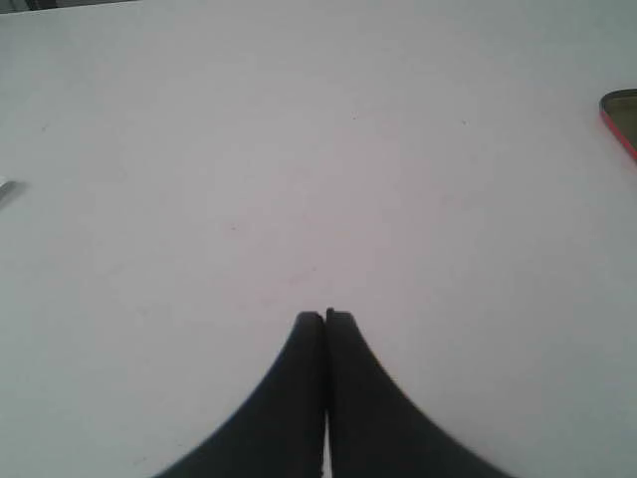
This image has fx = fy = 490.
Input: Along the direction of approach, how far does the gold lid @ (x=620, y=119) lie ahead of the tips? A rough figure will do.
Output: Approximately 272mm
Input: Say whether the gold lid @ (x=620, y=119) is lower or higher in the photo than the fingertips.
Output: Higher
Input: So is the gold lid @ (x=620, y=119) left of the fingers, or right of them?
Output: Right
